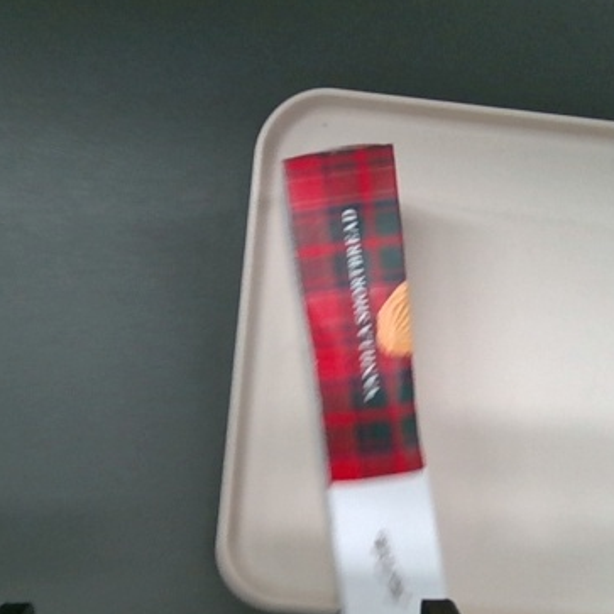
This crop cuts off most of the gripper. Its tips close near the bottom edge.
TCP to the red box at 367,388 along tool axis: 87 millimetres.
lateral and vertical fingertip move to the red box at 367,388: Right: 48 millimetres and up: 41 millimetres.
